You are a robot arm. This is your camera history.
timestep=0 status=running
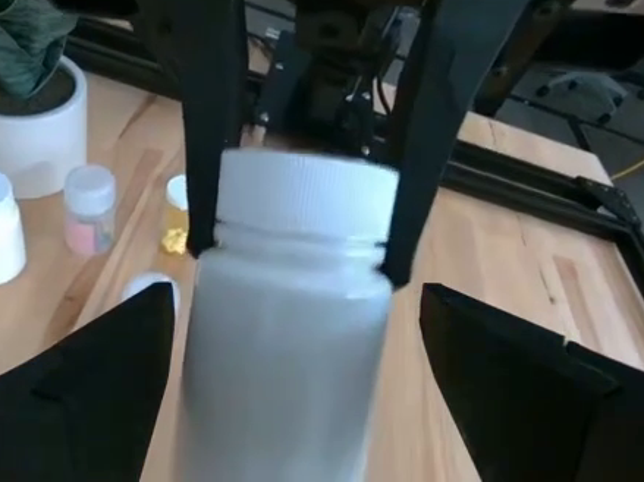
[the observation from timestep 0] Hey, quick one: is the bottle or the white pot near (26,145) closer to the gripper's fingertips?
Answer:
bottle
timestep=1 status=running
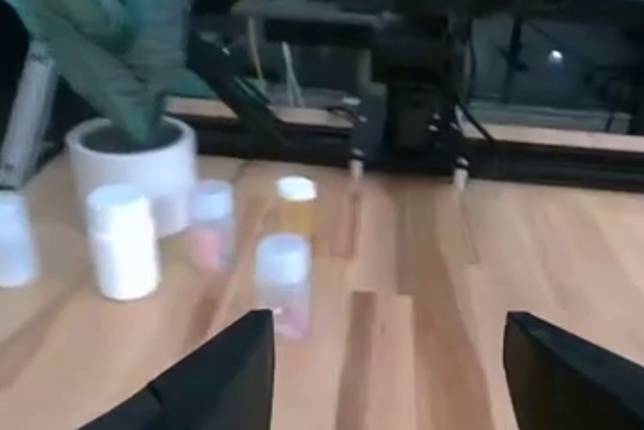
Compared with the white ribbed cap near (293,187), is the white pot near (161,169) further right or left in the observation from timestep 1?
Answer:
left
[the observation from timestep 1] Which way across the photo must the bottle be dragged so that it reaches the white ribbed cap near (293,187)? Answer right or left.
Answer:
right
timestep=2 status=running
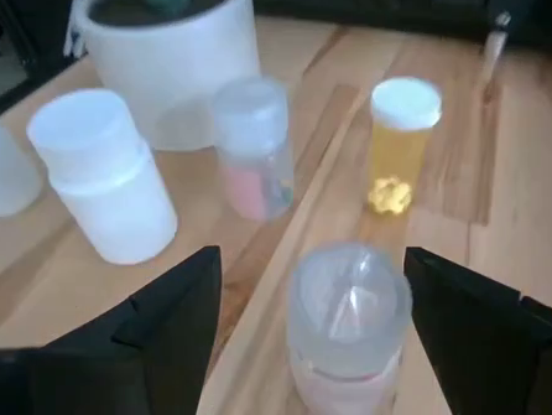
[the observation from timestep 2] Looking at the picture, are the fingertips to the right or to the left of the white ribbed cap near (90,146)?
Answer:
right
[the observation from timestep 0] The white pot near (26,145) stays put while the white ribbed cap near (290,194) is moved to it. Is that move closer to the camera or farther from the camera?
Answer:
farther
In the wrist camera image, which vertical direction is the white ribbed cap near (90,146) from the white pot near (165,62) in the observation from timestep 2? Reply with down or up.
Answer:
down
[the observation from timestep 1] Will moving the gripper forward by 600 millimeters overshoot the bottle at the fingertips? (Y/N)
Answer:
Y
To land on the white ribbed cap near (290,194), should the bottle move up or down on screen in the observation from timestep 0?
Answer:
up
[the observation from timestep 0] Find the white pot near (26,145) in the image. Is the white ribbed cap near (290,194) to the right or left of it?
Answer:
right
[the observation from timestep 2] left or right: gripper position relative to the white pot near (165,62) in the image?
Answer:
right
